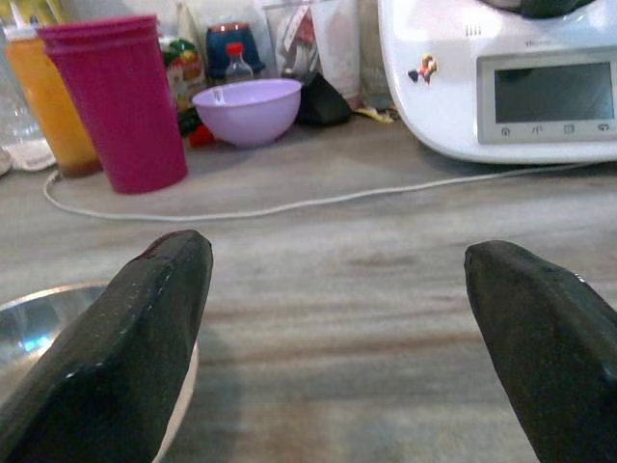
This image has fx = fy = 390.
Q: Please report the distance between the lens and the spot at <563, 58>. Give it in metres.
A: 0.335 meters
Q: closer to camera: the spot at <361, 54> or the spot at <466, 111>?
A: the spot at <466, 111>
Q: Please tell me the depth of the spot at <398, 303> as seen from the camera. Give it in metres.
A: 0.226 meters
Q: how far between the spot at <25, 224> and the spot at <361, 54>
Give it in metres.
A: 0.460 meters
Q: Would you say the spot at <25, 224> lies more than 0.25 meters from where the camera is? Reply YES or NO.
A: YES
Q: need distance the spot at <326, 245> to the spot at <563, 58>
Give it in metres.
A: 0.262 meters
Q: Order the spot at <326, 245> and the spot at <107, 304> by distance to the camera: which is closest?
A: the spot at <107, 304>
